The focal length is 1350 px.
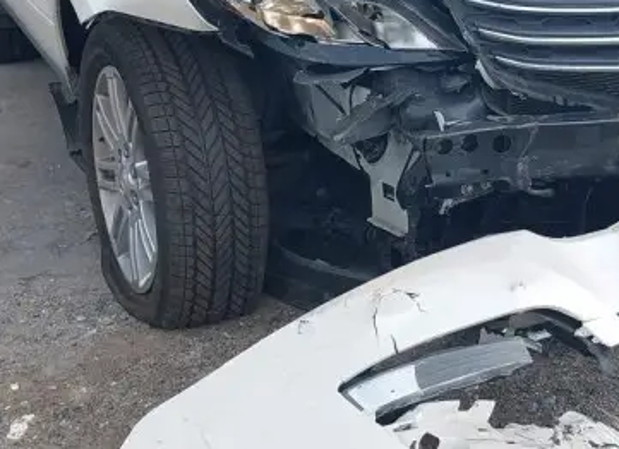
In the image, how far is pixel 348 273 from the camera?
11.3 ft

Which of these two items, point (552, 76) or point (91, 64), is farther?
point (91, 64)

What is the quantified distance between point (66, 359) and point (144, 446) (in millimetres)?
718

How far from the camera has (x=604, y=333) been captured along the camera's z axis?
2.83 m

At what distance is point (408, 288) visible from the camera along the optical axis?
2977 millimetres

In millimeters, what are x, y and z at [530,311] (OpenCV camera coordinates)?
(472, 186, 2875)

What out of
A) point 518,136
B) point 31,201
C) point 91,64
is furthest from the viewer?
point 31,201

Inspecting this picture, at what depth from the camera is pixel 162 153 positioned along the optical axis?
3412mm

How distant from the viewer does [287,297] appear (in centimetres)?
360

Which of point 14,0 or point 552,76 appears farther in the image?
point 14,0

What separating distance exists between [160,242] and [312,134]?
0.55 m

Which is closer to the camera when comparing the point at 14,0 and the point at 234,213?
the point at 234,213

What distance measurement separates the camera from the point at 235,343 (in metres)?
3.68

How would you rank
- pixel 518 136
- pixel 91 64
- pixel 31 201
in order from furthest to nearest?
1. pixel 31 201
2. pixel 91 64
3. pixel 518 136

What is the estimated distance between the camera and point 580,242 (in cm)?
300

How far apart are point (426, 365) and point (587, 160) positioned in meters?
0.60

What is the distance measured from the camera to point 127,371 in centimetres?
364

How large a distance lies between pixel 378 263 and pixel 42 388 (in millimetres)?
935

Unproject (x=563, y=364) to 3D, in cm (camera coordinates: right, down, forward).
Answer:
(65, 36, 346)

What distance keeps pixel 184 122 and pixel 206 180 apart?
0.16 meters

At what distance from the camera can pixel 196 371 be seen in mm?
3576

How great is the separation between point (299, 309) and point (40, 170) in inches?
81.3

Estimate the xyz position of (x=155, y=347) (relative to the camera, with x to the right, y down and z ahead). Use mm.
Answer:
(-410, 326, 3752)
